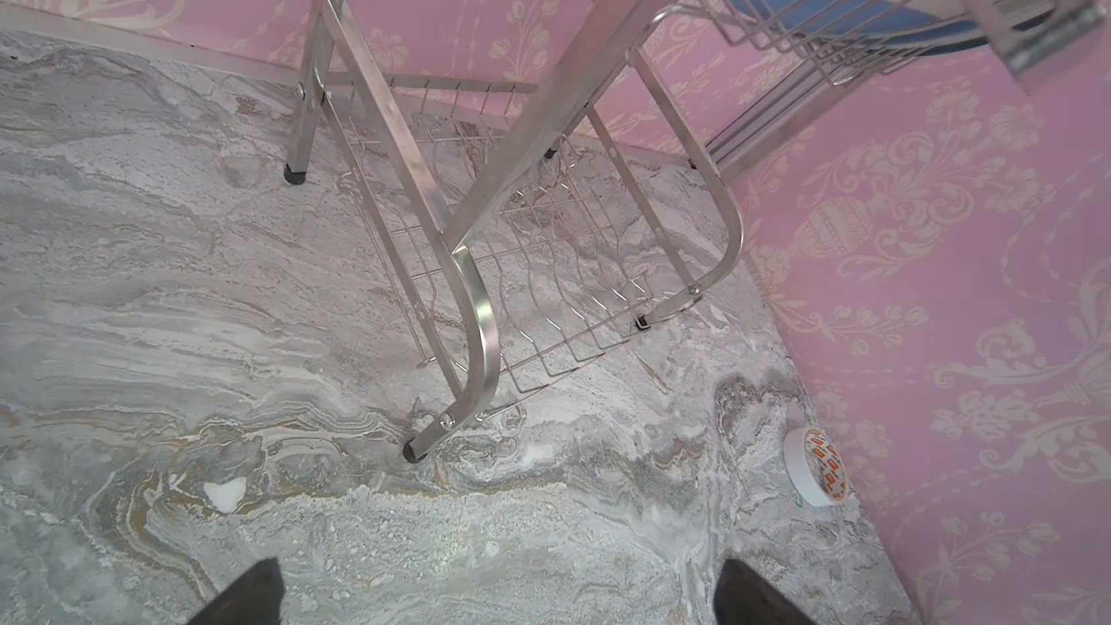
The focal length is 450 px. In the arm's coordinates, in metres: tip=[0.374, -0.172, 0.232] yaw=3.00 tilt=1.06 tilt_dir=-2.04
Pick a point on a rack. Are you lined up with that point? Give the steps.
Rack: at (481, 323)
Where the gripper would land if lowered straight down: (302, 596)
Offset right in the picture ≈ 0.036 m
Offset up in the picture ≈ 0.106 m
Picture right, in the arm's axes = (cos(yaw), sin(yaw)) = (cos(3.00), sin(3.00)) = (-0.990, 0.141)
Picture up, in the arm's axes = (-sin(yaw), cos(yaw)) = (-0.141, -0.990)
Move = offset right × picture right + offset up × picture up = 0.036 × (-0.990, 0.141) + 0.106 × (-0.141, -0.990) = (-0.051, -0.100) m
Target = tip + move = (0.374, -0.172) + (-0.051, -0.100) = (0.323, -0.272) m
Distance to move = √((-0.051)² + (-0.100)²) = 0.112 m
Lined up (within 0.02 m)? 0.112 ≥ 0.02, so no
